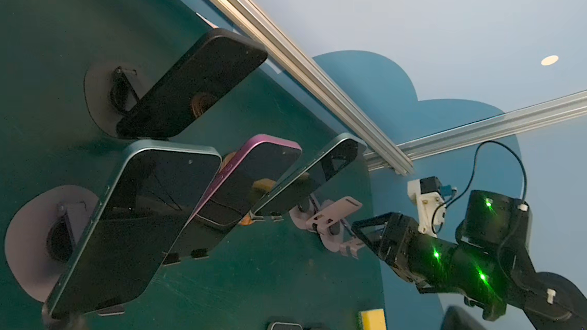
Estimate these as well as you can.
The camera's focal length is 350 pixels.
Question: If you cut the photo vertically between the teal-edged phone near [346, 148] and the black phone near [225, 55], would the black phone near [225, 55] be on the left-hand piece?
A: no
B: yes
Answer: B: yes

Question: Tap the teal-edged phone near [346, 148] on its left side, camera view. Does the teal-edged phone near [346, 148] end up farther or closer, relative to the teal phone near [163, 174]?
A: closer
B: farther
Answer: B: farther

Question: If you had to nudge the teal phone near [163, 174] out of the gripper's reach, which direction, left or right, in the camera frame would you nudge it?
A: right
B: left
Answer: B: left

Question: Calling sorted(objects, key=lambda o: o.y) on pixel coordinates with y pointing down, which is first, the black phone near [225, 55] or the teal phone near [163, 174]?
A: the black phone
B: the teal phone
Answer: A: the black phone

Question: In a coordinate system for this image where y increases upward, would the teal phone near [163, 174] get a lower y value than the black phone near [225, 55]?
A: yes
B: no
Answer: A: yes

